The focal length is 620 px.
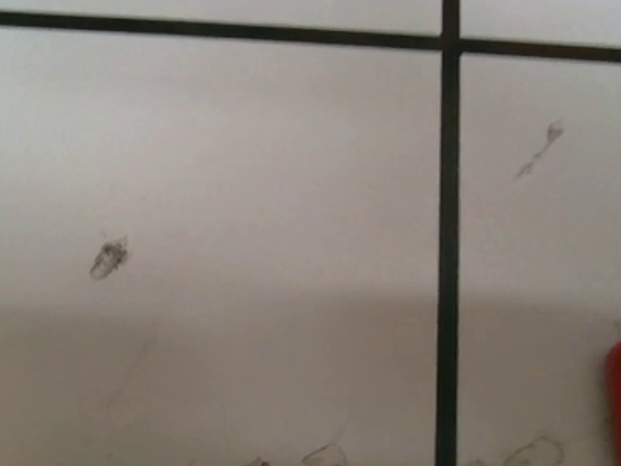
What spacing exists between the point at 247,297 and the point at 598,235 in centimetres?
6.7

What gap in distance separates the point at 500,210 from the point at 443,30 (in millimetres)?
40

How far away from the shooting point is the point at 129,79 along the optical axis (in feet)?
0.41

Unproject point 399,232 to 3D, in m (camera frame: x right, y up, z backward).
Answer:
(0.017, 0.000, -0.116)

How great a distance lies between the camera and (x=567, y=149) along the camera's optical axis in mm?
122

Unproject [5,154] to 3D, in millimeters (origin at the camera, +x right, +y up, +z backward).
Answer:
(-59, 15, -118)

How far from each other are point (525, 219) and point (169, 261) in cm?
6.7

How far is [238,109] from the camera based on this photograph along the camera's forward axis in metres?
0.12

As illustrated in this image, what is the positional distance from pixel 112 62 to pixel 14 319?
0.05 metres

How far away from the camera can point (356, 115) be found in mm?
123

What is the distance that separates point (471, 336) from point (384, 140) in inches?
1.60

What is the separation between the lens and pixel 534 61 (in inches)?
5.01

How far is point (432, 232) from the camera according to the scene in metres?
0.12

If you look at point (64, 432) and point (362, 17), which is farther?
point (362, 17)

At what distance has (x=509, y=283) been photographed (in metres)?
0.11

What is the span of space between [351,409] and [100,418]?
44 mm

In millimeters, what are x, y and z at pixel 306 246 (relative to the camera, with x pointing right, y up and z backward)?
(-1, -3, -115)

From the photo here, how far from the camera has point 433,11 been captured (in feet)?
0.43

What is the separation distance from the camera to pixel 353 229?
116mm

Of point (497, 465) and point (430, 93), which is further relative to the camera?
point (430, 93)
